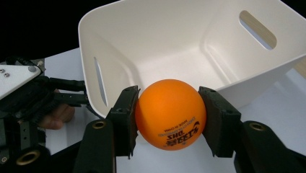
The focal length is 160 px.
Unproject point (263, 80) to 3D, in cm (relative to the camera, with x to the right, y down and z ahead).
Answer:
(12.5, -0.7, 17.4)

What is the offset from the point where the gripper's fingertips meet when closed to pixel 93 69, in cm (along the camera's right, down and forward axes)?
(-8.4, -3.1, 8.8)

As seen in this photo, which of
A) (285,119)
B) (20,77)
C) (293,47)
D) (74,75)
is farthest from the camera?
(74,75)

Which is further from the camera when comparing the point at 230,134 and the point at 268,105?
the point at 268,105

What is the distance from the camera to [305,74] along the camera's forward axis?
0.34m

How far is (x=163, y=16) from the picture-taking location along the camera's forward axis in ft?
0.90

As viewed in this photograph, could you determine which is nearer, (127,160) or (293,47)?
(293,47)

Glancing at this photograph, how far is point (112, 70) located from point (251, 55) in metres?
0.24

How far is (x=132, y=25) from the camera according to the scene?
0.873 ft

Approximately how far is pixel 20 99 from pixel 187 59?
0.968ft

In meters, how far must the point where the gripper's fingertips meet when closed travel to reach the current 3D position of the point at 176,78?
0.22

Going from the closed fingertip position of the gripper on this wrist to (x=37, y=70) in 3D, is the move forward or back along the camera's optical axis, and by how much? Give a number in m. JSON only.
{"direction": "forward", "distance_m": 0.060}

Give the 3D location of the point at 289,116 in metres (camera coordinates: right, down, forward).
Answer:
(0.240, 0.051, 0.271)

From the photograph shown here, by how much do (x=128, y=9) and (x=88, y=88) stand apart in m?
0.15

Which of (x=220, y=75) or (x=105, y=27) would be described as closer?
(x=105, y=27)

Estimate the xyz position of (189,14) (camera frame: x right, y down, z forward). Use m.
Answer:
(0.070, -0.134, 0.289)

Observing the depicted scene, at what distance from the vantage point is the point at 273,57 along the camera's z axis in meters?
0.23

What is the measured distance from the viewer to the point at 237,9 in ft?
0.87

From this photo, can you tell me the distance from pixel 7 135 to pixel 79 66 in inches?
7.99

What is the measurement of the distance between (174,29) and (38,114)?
264 mm

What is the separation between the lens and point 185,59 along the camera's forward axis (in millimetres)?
346

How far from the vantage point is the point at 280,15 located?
0.20 metres

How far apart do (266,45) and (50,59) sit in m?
0.51

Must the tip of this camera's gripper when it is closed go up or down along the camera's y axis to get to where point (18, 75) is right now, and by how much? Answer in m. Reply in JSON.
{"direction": "up", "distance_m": 0.021}

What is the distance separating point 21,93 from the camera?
0.19 metres

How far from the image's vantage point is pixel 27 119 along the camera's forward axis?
20.2 cm

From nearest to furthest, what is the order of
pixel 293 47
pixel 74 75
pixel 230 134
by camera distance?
pixel 230 134 < pixel 293 47 < pixel 74 75
